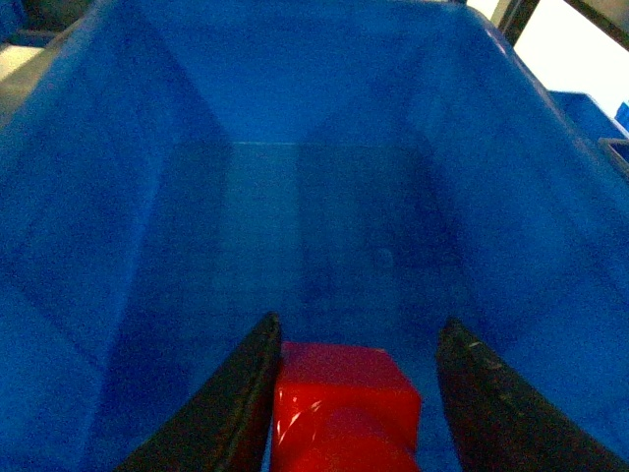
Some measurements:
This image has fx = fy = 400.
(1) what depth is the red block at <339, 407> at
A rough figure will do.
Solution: It's about 3 inches away.
